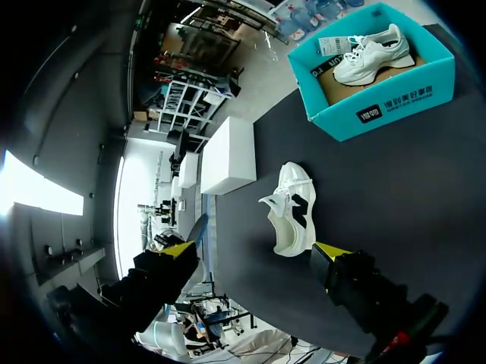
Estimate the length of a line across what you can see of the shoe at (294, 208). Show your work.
Real size ≈ 14.1 cm
Endpoints: (268, 216), (314, 202)
Apparent size = √((314 - 268)² + (216 - 202)²) = 48 px
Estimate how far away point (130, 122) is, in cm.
364.7
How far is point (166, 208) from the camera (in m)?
3.557
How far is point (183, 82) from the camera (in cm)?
247.8
